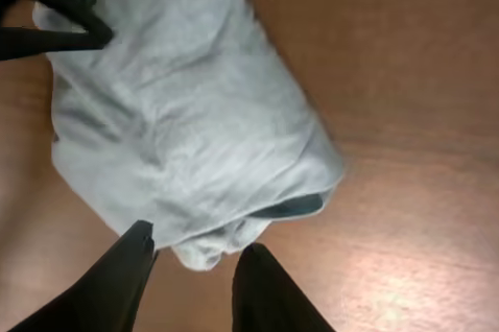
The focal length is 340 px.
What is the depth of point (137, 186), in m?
0.264
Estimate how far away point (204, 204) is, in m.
0.259
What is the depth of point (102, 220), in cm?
30.9
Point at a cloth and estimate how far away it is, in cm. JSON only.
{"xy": [195, 151], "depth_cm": 24.6}
